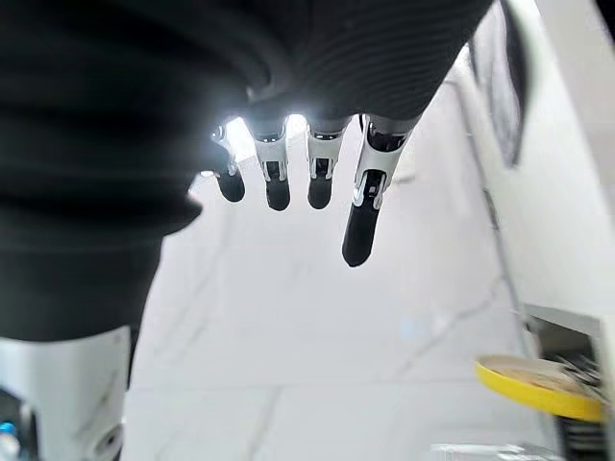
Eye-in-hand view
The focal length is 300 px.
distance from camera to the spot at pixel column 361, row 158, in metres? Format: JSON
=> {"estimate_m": 0.131}
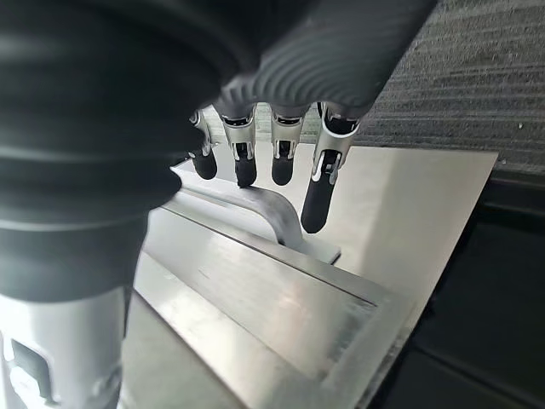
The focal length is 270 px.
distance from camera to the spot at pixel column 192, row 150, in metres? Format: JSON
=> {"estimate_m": 0.063}
